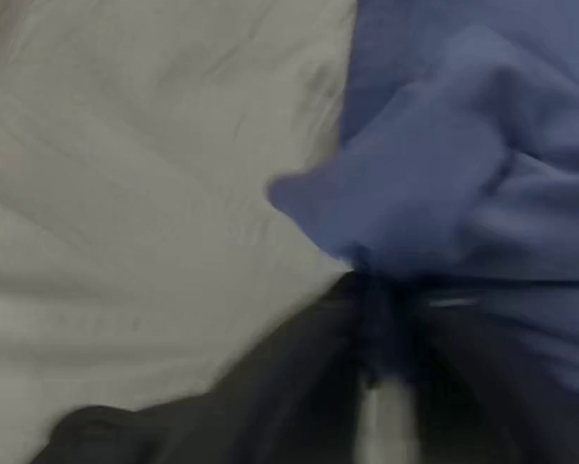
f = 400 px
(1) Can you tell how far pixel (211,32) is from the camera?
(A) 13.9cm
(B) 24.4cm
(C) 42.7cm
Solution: A
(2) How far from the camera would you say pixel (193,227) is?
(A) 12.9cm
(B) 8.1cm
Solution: A
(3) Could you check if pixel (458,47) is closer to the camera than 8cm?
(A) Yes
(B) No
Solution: B
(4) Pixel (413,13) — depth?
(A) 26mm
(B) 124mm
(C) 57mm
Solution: B
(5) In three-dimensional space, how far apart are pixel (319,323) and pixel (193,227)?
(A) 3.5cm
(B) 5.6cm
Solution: B
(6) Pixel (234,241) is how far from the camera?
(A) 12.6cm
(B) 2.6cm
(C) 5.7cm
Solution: A
